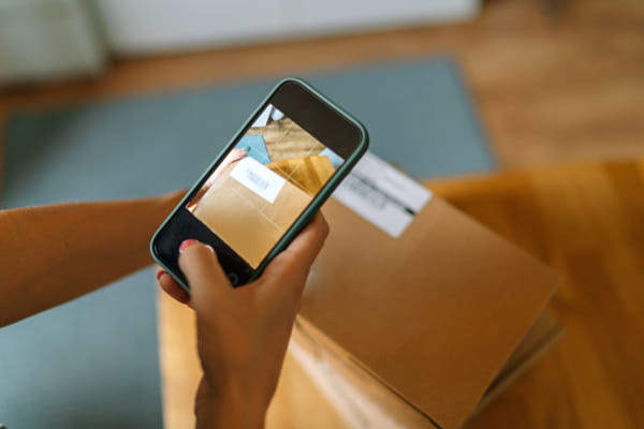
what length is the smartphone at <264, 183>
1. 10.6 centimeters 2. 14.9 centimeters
2.
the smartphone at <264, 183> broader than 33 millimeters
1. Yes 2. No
1.
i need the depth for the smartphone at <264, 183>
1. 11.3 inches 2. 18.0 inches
2.
